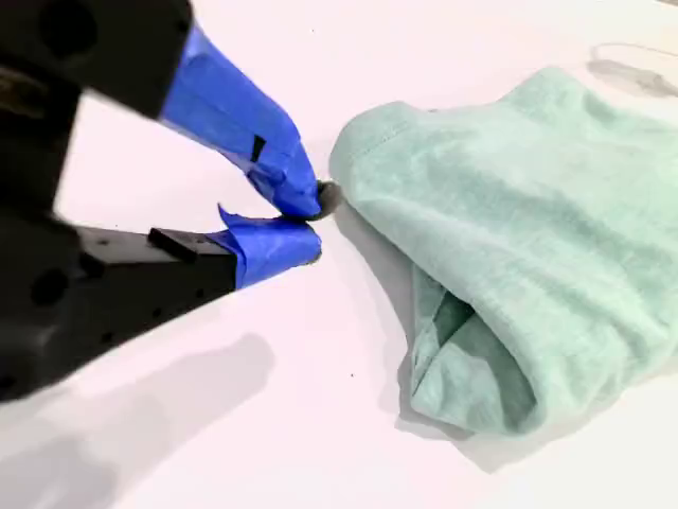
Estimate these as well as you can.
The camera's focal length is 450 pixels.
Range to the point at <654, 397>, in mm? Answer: Looks like 139 mm.
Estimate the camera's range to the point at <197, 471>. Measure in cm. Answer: That's 11.3 cm.
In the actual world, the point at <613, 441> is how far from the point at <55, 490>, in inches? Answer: Estimated: 5.5 in.
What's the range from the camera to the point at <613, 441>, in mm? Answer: Somewhere near 128 mm.
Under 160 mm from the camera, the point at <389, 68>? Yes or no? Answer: no
